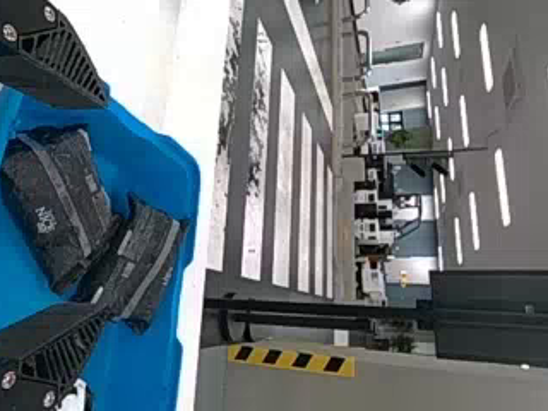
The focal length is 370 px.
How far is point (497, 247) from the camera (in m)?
6.225
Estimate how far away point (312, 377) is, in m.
2.154
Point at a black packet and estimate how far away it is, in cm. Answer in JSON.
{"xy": [57, 199], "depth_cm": 28.9}
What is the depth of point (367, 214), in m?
9.223
